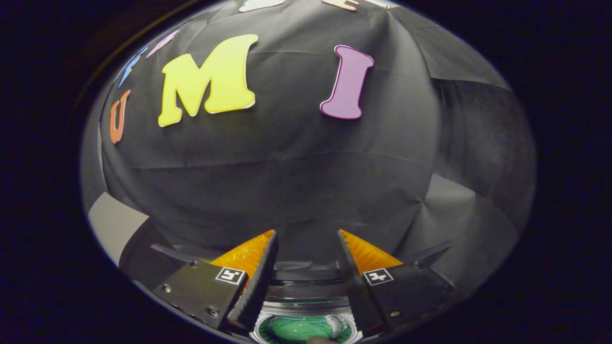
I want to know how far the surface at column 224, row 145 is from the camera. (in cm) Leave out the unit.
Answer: 39.6
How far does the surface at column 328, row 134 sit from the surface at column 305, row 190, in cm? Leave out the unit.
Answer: 22.4
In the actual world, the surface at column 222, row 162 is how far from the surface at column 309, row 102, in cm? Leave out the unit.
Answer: 32.8
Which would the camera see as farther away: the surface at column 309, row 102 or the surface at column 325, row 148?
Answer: surface at column 325, row 148
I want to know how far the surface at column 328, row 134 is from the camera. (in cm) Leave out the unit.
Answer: 44.6
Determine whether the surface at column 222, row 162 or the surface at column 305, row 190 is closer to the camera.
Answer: surface at column 222, row 162
